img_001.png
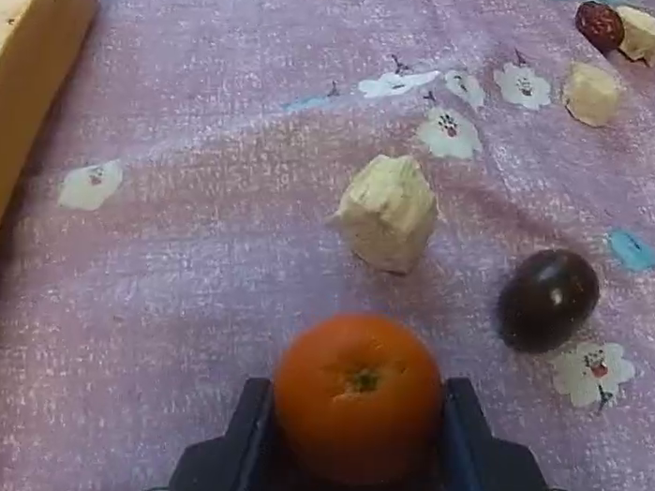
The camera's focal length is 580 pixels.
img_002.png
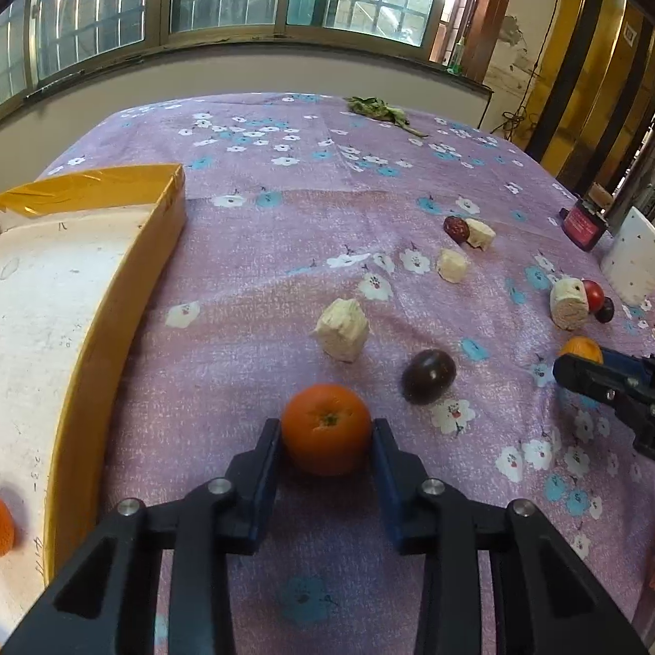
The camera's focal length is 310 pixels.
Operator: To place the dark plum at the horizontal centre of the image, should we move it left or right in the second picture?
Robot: Left
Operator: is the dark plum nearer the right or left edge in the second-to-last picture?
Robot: Right
